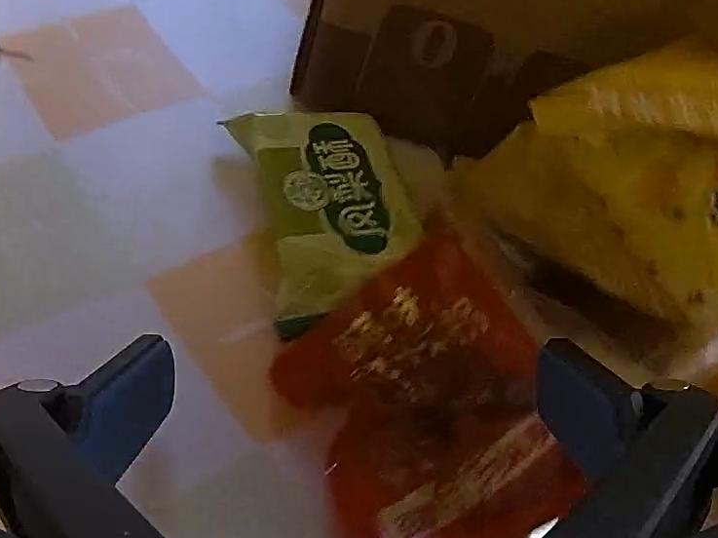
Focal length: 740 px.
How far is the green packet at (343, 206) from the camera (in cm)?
21.6
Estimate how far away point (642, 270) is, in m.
0.17
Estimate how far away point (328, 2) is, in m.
0.21
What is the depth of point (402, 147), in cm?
24.8
